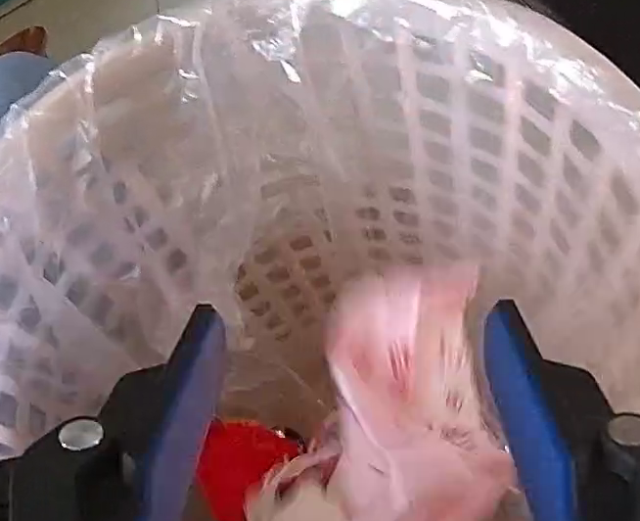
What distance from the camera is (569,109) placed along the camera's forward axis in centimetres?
17.7

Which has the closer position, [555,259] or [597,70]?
[597,70]

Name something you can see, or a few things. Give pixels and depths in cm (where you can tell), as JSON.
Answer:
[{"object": "pink printed plastic bag", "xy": [418, 410]}, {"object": "white lattice trash basket", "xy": [564, 156], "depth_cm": 19.2}, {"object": "red scrap", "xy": [241, 458]}]

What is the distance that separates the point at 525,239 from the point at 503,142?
49 mm

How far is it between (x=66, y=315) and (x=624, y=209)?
0.722 ft

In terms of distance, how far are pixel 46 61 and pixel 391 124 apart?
26.5 cm

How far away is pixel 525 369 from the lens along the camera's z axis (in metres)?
0.095

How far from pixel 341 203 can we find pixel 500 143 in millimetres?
89

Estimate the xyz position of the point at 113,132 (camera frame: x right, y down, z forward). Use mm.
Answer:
(-89, -52, 241)

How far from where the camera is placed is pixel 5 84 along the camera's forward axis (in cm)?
34.6

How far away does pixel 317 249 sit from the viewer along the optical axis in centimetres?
30.3

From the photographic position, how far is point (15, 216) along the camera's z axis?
0.220m

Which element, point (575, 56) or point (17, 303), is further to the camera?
point (17, 303)

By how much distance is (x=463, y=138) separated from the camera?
23.8cm

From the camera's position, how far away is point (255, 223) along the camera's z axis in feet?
0.938

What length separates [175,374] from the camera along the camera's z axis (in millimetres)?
95

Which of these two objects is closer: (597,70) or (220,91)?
(597,70)

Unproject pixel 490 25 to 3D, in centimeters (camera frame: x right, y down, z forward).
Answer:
(5.8, -7.9, 18.8)
